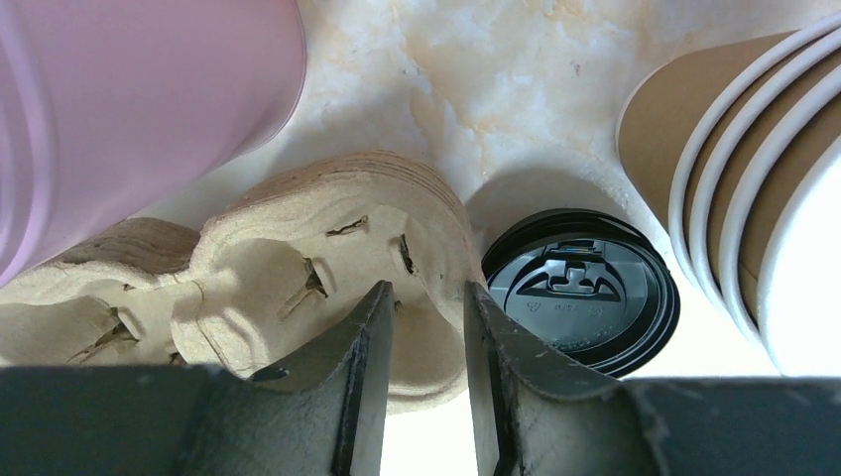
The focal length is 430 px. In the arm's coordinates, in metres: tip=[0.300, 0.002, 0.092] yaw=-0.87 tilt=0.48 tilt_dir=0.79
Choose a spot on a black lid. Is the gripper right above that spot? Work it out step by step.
Black lid: at (576, 273)
Spot straight below the gripper: (427, 289)
Error right in the image ≈ 0.066 m
Error up in the image ≈ -0.014 m (as if seen from straight overhead; perspective puts the point's pixel above the landing spot)
Image right, in the arm's axes = (cos(yaw), sin(yaw)) = (cos(-0.87), sin(-0.87)) = (0.645, -0.764)
Image up, in the arm's axes = (-sin(yaw), cos(yaw)) = (0.764, 0.645)
Move = error right × image right + error up × image up = 0.066 × (0.645, -0.764) + (-0.014) × (0.764, 0.645) = (0.032, -0.059) m
New position = tip + move = (0.300, 0.002) + (0.032, -0.059) = (0.332, -0.057) m
Length of the move = √(0.032² + (-0.059)²) = 0.067 m
Lined up (within 0.02 m)? 0.067 ≥ 0.02, so no
